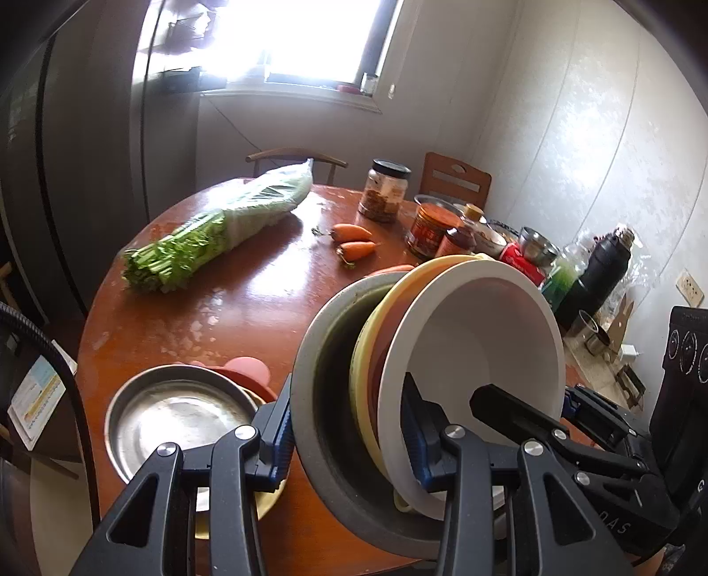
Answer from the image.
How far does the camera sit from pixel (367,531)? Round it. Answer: 7 centimeters
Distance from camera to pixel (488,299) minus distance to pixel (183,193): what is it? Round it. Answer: -90 centimeters
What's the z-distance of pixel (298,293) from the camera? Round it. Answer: 38 centimeters
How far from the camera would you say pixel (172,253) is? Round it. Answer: 30 centimeters
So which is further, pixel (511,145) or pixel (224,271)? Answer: pixel (511,145)
